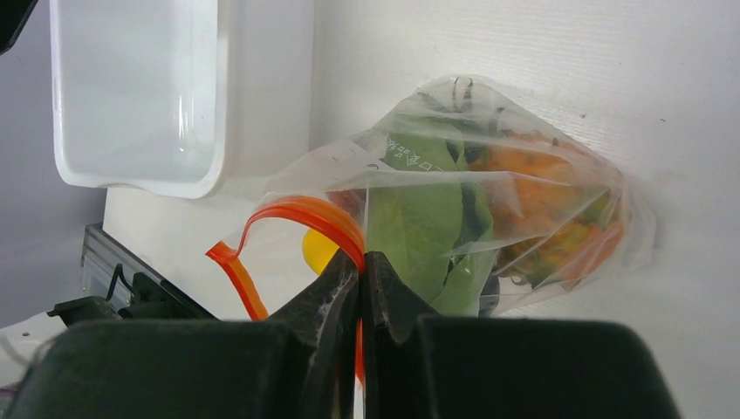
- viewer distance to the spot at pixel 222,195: 52.4 cm
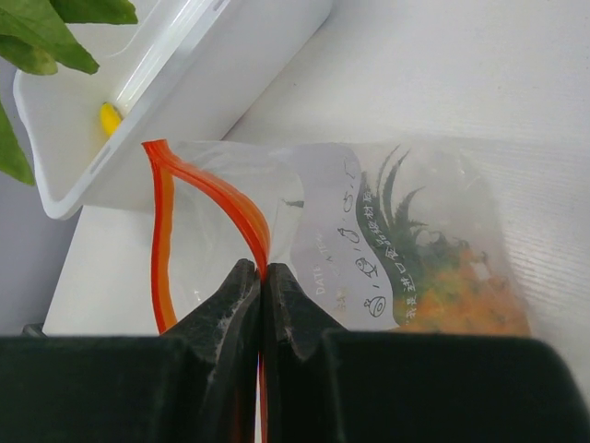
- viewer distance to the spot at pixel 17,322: 67.6 cm
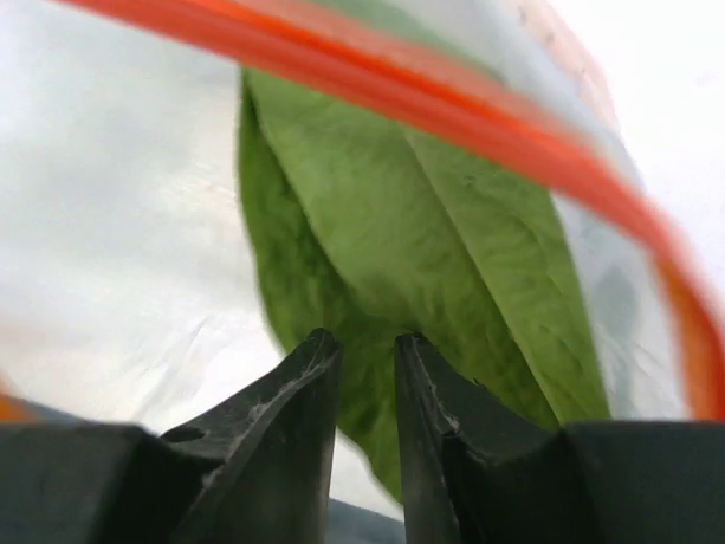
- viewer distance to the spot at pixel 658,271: 31.3 cm
